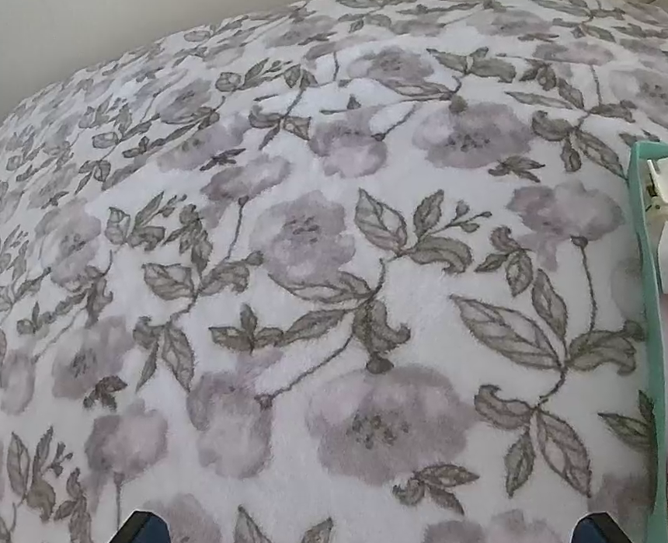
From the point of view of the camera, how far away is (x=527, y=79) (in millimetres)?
334

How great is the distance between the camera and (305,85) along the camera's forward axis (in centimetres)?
39.8

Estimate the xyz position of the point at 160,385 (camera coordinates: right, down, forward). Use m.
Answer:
(-0.102, 0.063, 0.261)

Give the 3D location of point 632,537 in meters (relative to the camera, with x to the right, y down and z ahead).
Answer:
(0.129, 0.107, 0.151)

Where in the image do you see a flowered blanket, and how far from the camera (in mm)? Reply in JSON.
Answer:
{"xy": [291, 327], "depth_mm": 259}

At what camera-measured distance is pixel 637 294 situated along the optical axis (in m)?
0.215

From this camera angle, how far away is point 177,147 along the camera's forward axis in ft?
1.218

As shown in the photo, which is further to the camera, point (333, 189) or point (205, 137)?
point (205, 137)

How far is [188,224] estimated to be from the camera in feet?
1.095

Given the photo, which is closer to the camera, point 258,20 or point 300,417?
point 300,417

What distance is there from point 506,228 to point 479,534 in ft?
0.544

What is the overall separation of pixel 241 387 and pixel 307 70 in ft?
0.970

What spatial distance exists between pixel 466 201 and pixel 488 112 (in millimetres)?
77

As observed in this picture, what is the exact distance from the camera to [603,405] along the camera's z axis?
0.622ft

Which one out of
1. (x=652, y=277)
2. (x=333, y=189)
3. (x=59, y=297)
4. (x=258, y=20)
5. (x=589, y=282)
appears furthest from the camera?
(x=258, y=20)

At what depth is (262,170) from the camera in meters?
0.344

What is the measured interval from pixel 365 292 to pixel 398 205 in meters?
0.064

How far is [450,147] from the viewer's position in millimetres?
307
